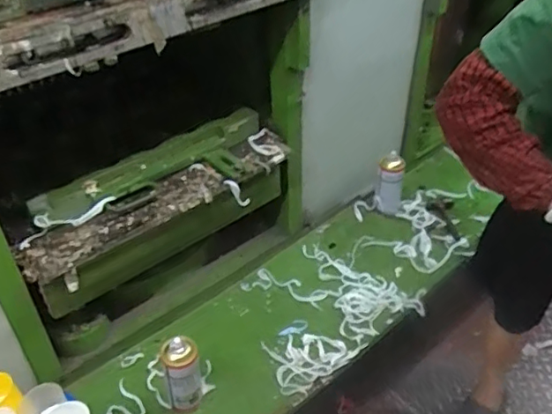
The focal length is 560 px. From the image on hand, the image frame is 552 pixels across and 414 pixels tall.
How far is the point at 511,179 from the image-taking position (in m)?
0.837

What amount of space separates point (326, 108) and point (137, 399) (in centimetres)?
85.7

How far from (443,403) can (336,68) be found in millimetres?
934

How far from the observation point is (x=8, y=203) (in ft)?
3.320

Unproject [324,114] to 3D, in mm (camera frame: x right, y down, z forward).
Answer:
(130, -245, 1481)

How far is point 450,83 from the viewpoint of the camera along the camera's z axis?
86.6 centimetres

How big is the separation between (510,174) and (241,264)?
671 millimetres

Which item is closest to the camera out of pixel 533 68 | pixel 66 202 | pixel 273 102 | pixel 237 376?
pixel 533 68

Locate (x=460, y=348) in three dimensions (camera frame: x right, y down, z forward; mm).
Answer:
(536, 410, 1616)

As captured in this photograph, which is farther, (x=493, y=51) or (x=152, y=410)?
(x=152, y=410)

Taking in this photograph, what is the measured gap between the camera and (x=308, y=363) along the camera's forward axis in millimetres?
1105

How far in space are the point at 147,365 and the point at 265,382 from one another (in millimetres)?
232

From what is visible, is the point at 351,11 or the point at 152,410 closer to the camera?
the point at 152,410

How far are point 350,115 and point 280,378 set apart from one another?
0.761 meters

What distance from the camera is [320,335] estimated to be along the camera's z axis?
1.161 metres

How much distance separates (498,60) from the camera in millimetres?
839

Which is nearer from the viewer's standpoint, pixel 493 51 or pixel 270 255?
pixel 493 51

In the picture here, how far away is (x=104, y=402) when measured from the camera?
1011 mm

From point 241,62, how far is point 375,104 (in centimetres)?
53.1

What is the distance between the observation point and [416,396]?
1.512 meters

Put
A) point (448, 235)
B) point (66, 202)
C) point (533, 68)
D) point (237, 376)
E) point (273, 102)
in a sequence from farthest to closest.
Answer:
point (448, 235) > point (273, 102) > point (237, 376) > point (66, 202) > point (533, 68)

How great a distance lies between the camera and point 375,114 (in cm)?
157.0

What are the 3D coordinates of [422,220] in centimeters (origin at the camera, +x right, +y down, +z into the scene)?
(38.7, 3.6, 146.8)
